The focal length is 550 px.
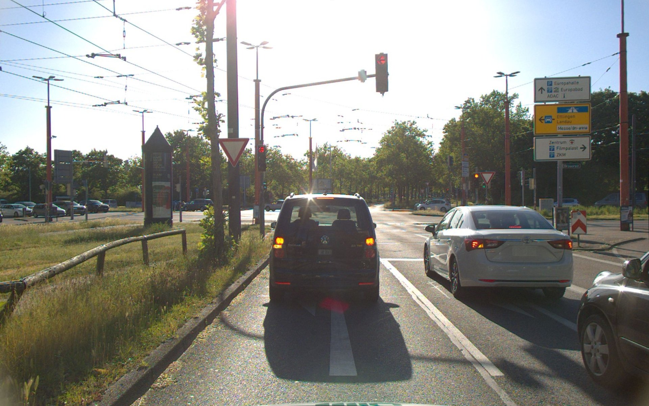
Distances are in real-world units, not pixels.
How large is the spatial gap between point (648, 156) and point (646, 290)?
219 ft

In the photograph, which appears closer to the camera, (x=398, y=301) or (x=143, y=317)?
(x=143, y=317)

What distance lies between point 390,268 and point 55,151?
48903 millimetres

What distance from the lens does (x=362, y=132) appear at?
3642cm

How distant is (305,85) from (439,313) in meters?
11.5

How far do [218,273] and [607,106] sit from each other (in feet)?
216

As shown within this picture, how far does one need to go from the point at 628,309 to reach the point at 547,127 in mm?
19516

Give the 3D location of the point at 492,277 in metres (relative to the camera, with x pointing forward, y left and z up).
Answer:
(8.16, -2.43, -1.10)

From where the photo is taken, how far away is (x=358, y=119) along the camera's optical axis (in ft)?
120

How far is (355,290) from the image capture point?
27.7ft

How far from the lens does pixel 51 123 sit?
50336mm

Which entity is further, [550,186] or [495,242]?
[550,186]

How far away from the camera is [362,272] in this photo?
8010 millimetres

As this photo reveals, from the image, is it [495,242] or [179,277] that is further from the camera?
[179,277]

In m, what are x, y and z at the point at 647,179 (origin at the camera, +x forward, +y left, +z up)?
(67.37, -39.15, 2.38)

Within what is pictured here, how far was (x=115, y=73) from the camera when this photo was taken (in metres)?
21.1

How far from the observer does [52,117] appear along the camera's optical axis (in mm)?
50313

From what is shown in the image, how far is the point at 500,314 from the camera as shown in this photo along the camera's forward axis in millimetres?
7594

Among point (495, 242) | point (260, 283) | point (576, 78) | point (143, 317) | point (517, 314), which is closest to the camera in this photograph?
point (143, 317)

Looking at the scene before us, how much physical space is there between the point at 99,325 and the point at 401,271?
299 inches

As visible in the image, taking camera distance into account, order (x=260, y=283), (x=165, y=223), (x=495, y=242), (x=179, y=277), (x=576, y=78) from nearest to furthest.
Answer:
(x=495, y=242) < (x=179, y=277) < (x=260, y=283) < (x=576, y=78) < (x=165, y=223)

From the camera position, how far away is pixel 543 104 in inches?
884

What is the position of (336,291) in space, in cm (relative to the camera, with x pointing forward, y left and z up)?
(904, -10, -145)
